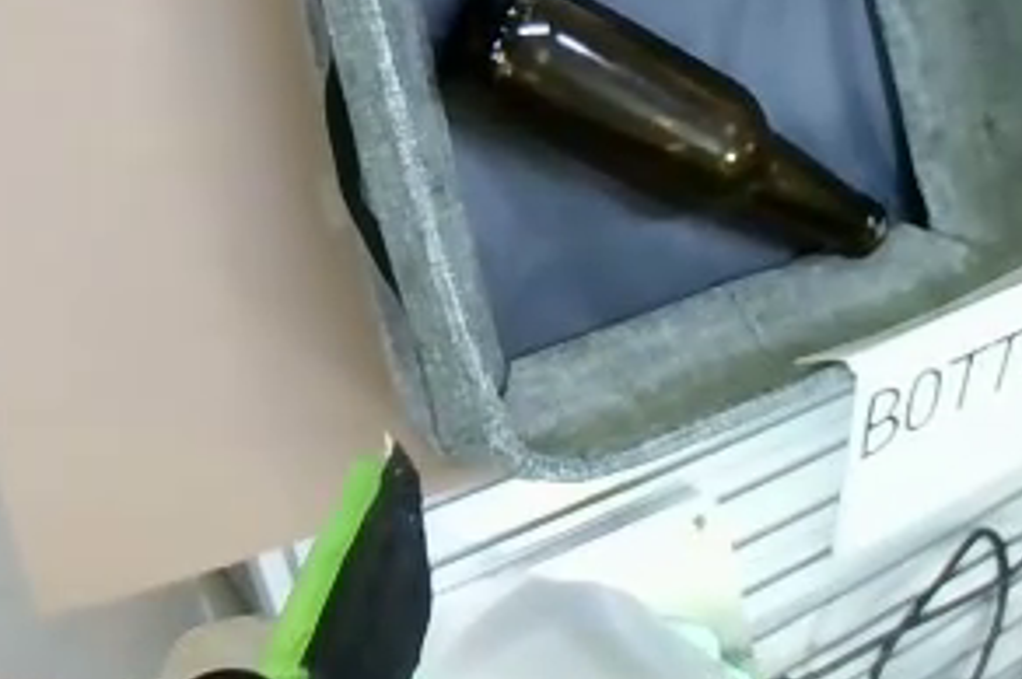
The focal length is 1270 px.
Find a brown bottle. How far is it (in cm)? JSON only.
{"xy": [575, 71], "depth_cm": 43.2}
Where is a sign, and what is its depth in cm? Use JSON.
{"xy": [964, 400], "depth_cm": 46.9}
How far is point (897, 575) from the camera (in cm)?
76.1
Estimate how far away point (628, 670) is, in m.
0.555
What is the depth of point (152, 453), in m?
0.413
